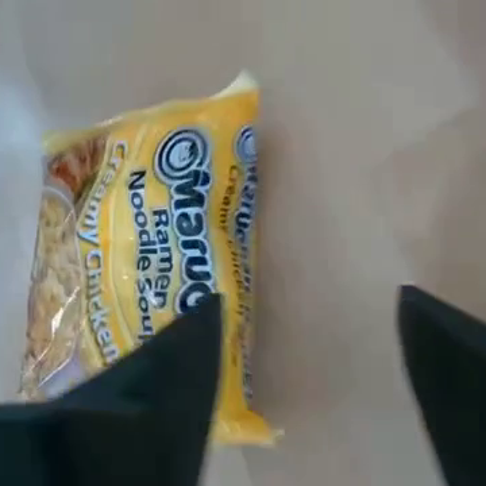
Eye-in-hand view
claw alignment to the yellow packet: left 2.0 in, up 0.1 in
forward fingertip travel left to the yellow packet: 1.8 in
